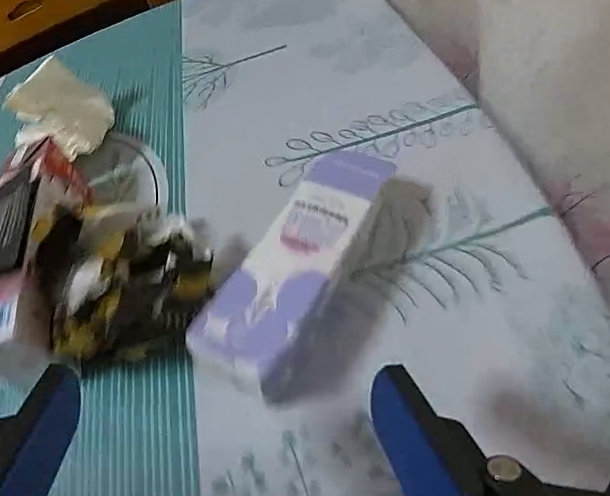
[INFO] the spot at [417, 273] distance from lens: 208 millimetres
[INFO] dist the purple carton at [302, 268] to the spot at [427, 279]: 61 millimetres
